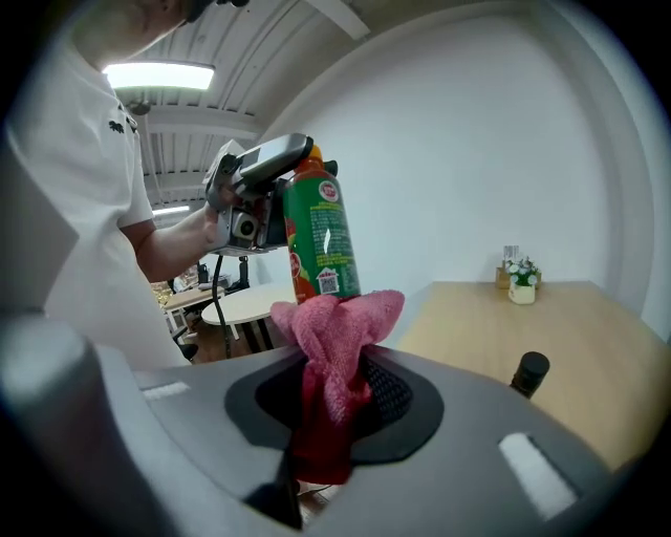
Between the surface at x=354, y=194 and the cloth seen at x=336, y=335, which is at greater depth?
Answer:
The surface at x=354, y=194.
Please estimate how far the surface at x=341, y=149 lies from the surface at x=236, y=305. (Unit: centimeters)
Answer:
144.2 centimeters.
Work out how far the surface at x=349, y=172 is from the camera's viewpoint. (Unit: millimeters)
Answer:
1075 millimeters.
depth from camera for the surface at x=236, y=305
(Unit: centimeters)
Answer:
106.3 centimeters.
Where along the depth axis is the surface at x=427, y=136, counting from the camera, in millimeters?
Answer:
696 millimeters.
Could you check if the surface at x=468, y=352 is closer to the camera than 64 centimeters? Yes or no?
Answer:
Yes.
